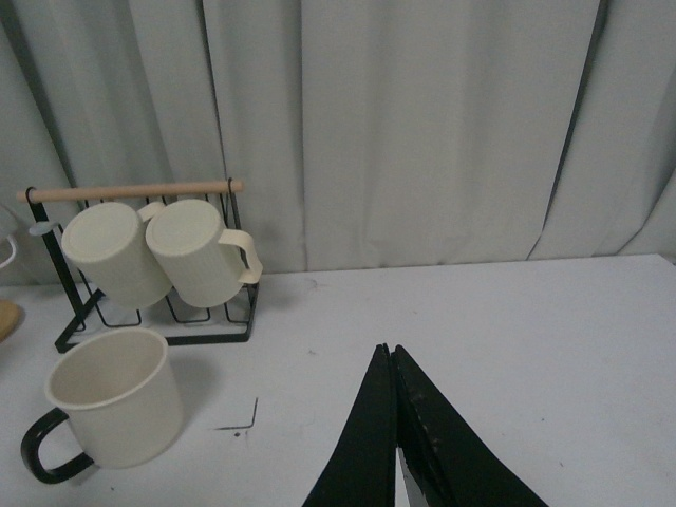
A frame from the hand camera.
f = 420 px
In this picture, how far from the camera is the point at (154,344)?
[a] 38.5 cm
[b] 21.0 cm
a
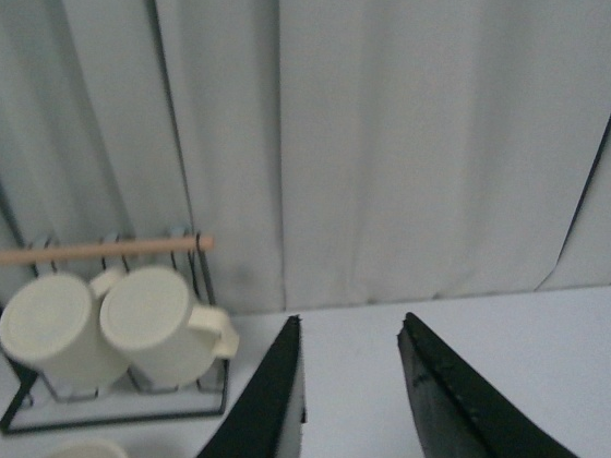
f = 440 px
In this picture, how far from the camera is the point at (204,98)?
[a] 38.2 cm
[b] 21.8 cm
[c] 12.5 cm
a
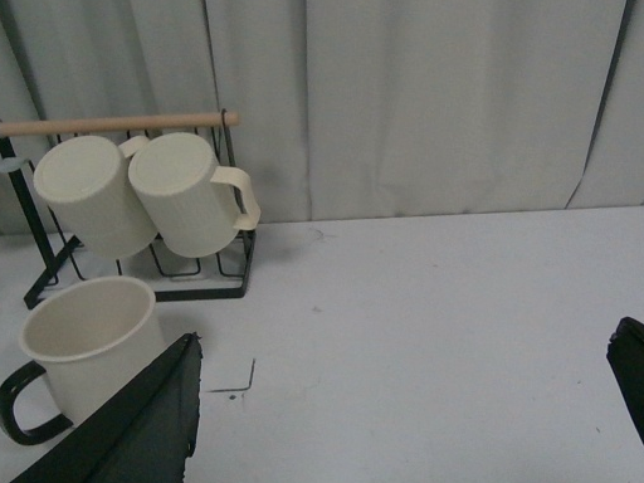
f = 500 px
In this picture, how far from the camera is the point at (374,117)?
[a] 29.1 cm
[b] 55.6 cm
b
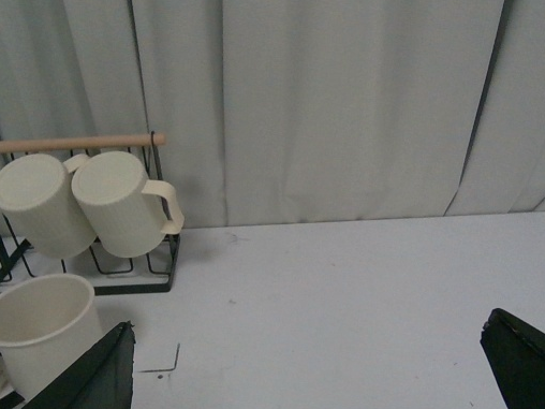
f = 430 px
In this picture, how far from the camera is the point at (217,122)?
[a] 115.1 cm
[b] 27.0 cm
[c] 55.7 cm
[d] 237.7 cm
c
